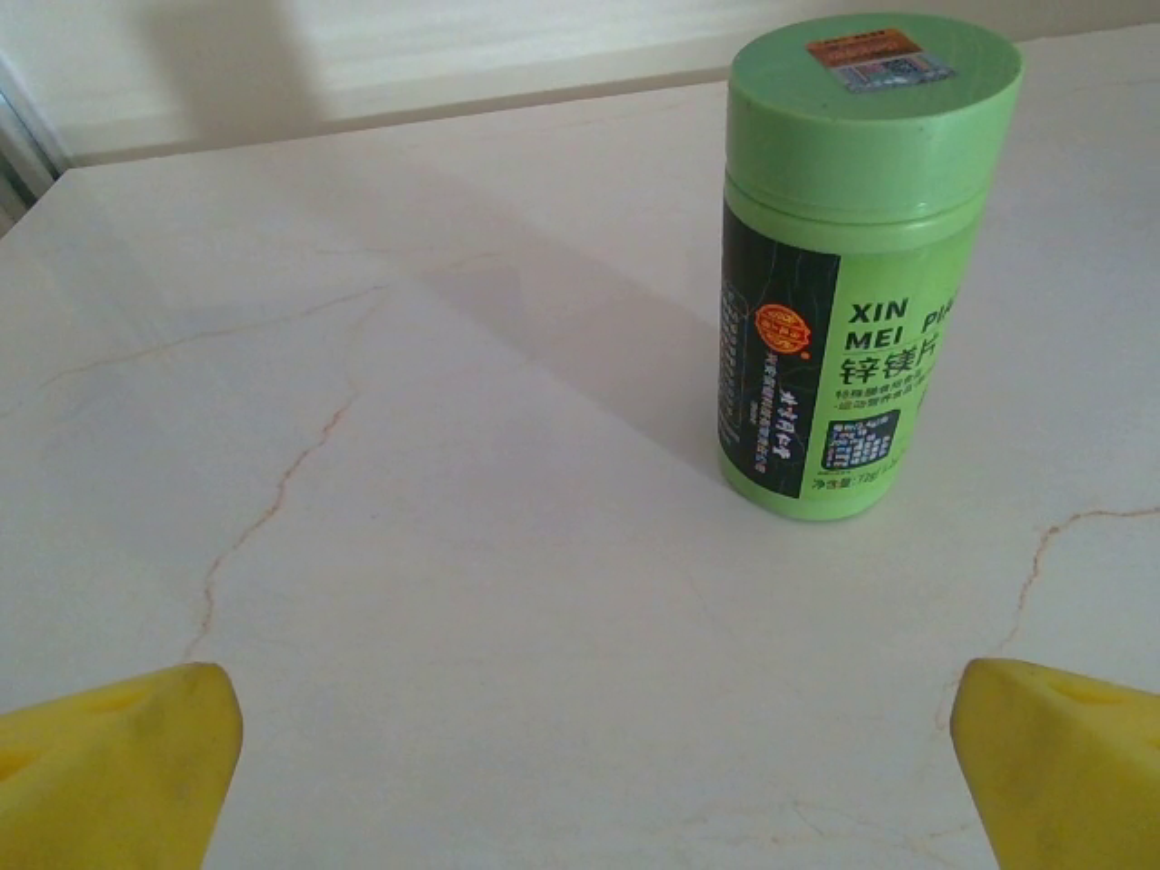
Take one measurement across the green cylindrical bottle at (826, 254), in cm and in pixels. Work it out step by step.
Real size ≈ 4.8 cm
Endpoints: (723, 224), (956, 292)
Size in the image = √((956 - 723)² + (292 - 224)²) = 243 px
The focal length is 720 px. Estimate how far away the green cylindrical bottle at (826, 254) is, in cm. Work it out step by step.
Depth = focal length · real size / size in the image = 720 · 4.8 / 243 = 14.2 cm
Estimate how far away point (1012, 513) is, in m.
0.182
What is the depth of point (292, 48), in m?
0.392
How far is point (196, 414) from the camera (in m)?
0.245
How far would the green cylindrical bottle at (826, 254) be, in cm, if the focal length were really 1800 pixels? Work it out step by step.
Depth = focal length · real size / size in the image = 1800 · 4.8 / 243 = 35.6 cm
